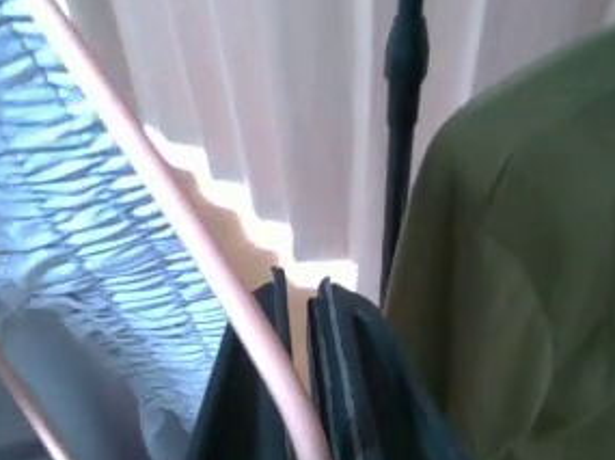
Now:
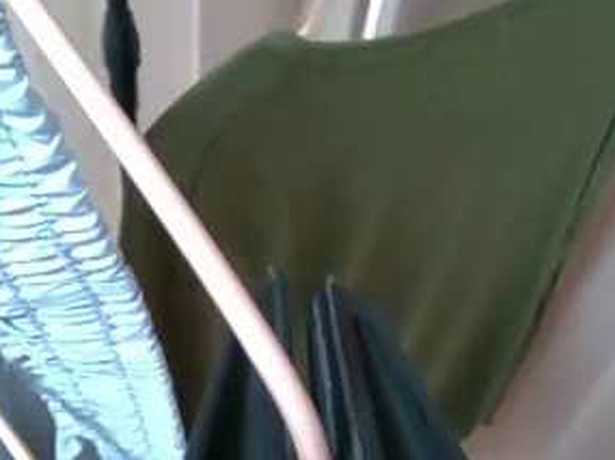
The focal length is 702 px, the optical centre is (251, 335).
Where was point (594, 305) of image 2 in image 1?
out of view
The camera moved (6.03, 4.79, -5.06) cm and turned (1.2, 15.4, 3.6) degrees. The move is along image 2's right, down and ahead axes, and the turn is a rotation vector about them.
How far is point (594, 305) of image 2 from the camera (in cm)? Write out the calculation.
Match in image 1: out of view, so can't triangulate
Depth ≈ 73.9 cm
